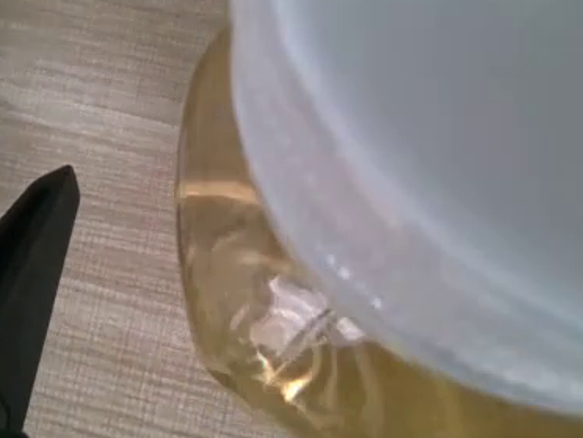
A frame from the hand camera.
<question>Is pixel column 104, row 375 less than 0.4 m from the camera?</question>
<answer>Yes</answer>
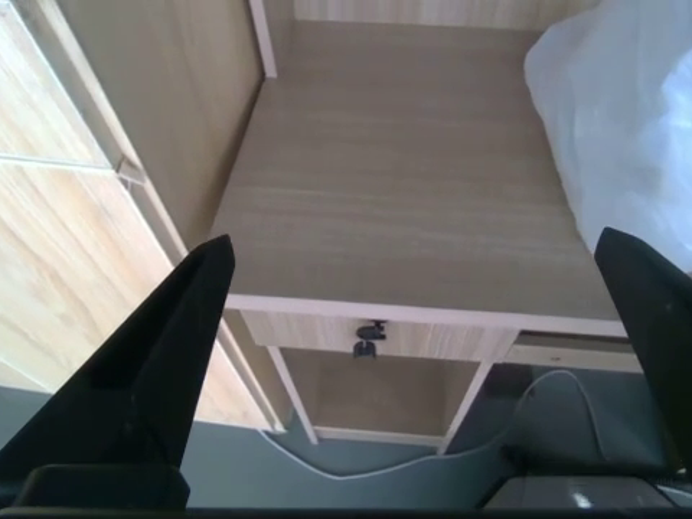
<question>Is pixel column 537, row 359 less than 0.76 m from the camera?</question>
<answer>Yes</answer>
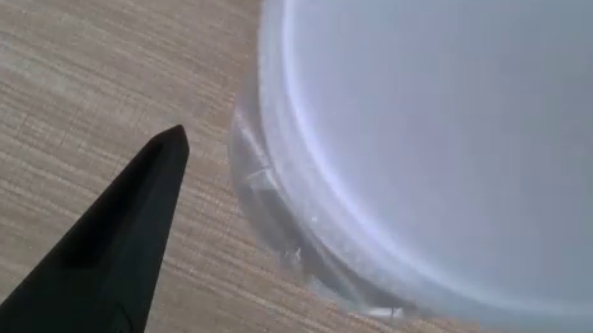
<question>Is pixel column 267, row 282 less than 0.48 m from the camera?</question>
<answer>Yes</answer>
